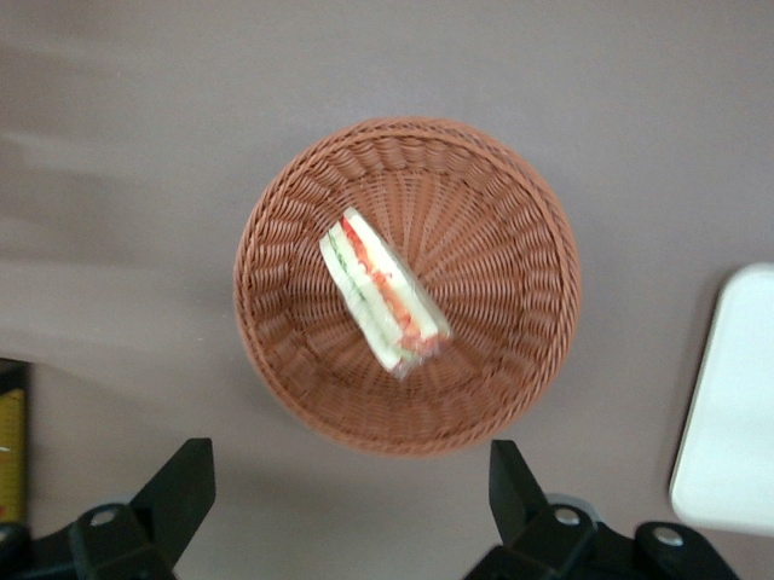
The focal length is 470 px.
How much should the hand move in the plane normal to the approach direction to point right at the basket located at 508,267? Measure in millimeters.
Go 122 millimeters right and 34 millimeters up.
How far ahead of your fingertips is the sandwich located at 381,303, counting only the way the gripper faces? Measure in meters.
About 0.189 meters, forward only.
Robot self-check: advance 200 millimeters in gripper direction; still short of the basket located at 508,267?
yes
